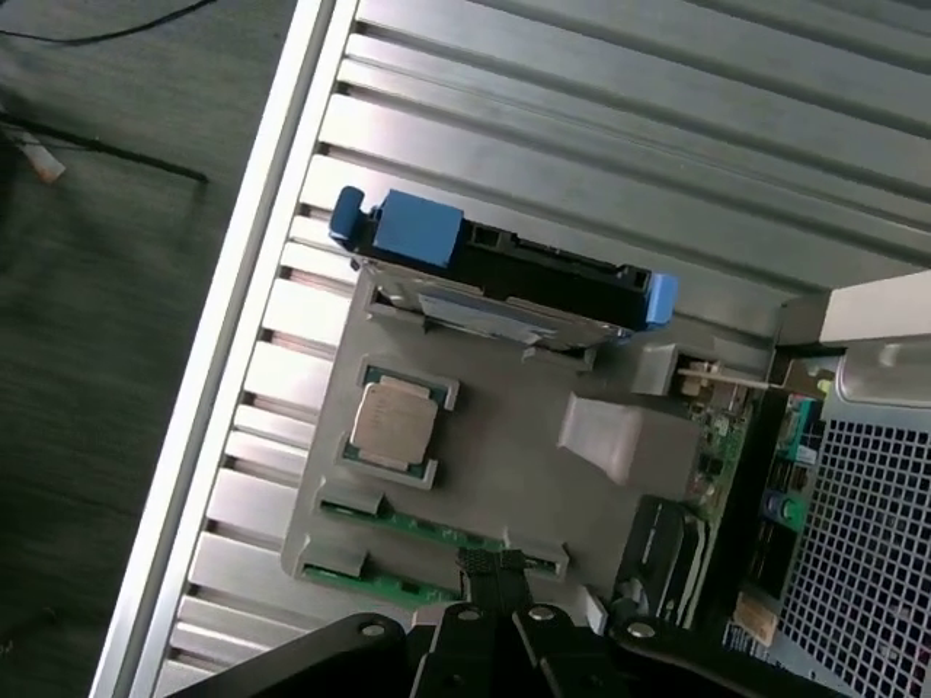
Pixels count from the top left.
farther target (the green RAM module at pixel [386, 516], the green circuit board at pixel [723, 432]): The green RAM module.
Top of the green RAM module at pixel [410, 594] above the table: 1.2 inches.
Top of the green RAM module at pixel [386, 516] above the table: 1.3 inches.
